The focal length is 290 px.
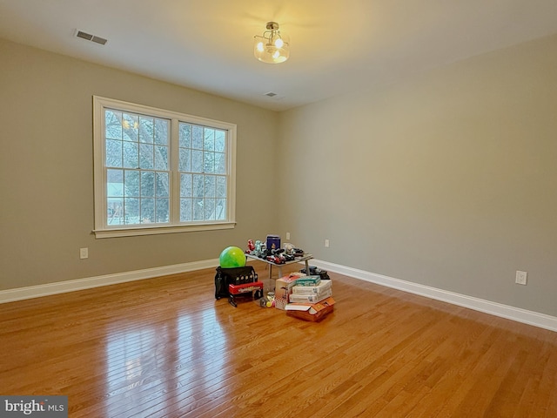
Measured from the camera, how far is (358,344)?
2.33m

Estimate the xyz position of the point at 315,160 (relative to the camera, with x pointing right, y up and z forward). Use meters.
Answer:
(0.61, 0.80, 4.77)

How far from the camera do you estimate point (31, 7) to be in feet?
7.88

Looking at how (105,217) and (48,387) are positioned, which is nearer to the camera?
(48,387)

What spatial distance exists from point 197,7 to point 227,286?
2.69 metres

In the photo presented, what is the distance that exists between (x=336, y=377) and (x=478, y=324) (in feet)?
5.70

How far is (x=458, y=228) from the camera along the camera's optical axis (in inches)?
127

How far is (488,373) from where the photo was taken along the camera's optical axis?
1.99 metres

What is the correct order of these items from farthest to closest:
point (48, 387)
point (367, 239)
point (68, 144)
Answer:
point (367, 239) → point (68, 144) → point (48, 387)

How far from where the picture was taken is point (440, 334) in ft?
8.28

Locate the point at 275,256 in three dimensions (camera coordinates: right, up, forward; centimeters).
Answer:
(-3, -54, 327)

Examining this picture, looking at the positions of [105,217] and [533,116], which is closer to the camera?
[533,116]

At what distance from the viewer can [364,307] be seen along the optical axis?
3092mm

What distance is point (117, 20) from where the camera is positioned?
256 cm

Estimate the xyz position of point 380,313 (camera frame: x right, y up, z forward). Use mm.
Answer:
(1056, -1074, 2971)

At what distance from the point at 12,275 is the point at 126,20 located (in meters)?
2.85

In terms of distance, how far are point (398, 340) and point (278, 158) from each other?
3.73m

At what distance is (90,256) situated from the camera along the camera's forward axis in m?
3.52

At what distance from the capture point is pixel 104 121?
11.6ft

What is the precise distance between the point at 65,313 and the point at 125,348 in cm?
107

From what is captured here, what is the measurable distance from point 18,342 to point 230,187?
318 cm

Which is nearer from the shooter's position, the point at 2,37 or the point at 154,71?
the point at 2,37

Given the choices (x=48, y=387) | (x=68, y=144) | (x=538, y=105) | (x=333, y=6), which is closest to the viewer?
(x=48, y=387)
